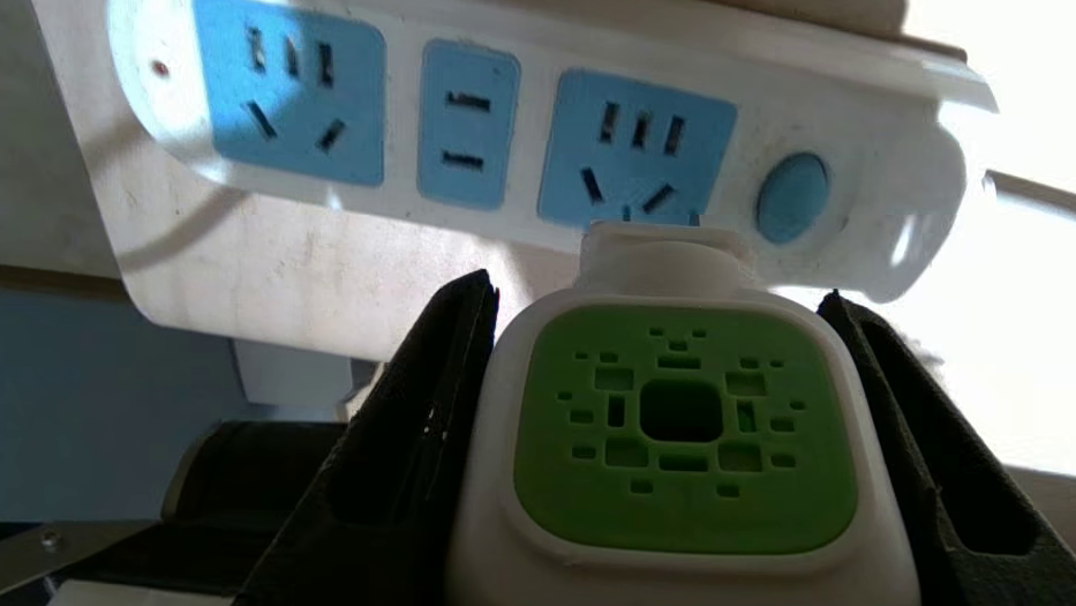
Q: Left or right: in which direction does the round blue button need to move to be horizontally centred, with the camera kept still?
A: left
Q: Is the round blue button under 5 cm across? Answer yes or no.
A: yes
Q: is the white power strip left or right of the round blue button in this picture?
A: left
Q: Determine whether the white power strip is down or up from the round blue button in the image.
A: up
